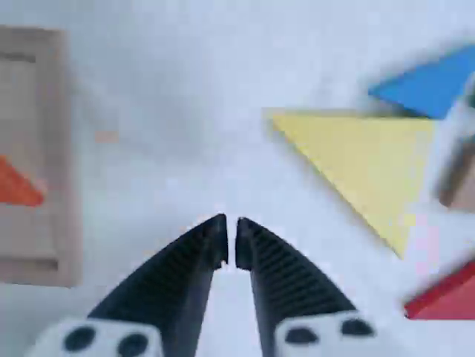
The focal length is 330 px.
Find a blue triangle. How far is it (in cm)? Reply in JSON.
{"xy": [434, 82], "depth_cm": 12.9}
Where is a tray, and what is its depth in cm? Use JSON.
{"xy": [30, 156], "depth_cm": 15.0}
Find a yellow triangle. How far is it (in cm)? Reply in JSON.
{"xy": [364, 167], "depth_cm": 14.1}
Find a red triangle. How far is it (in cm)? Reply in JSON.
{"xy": [445, 301], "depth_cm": 16.1}
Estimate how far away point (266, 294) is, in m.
0.090
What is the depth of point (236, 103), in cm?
14.1
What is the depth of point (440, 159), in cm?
14.7
